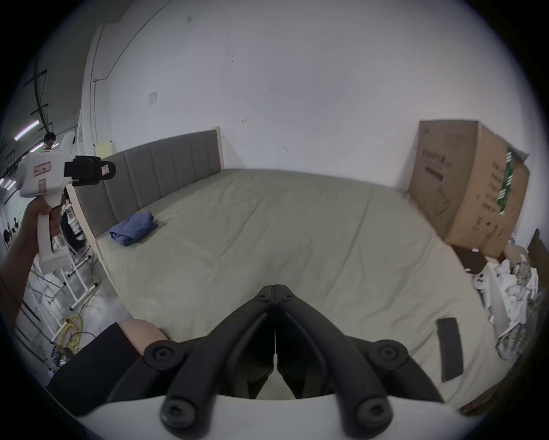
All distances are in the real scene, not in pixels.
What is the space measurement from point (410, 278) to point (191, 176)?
51.39 inches

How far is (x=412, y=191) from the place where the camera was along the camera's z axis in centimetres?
78.0

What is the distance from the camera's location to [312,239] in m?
0.48

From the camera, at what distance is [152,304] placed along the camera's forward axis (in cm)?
27.9

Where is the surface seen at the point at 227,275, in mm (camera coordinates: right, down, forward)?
(-114, 133, 370)

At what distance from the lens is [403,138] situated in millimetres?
727

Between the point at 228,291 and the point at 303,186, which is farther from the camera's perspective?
the point at 303,186

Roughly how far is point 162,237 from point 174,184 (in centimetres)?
58.6

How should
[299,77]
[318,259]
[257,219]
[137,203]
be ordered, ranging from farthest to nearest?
[299,77] > [137,203] > [257,219] > [318,259]

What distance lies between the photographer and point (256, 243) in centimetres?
47.1

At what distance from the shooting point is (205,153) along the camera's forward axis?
3.697 ft

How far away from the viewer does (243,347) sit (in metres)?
0.05

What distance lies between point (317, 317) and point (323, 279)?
12.19 inches

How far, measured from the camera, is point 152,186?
78.6 cm

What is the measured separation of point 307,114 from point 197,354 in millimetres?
1178

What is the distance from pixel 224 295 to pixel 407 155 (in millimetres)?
1216

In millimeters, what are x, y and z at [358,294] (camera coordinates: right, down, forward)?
(187, 164, 304)

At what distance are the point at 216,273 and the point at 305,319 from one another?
356 mm

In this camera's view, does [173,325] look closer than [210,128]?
Yes

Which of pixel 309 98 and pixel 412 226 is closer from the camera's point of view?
pixel 412 226

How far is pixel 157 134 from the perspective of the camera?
150.7 centimetres

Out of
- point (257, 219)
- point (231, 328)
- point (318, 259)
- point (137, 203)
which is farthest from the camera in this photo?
point (137, 203)

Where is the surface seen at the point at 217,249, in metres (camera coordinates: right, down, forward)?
(-0.166, 0.084, 0.452)
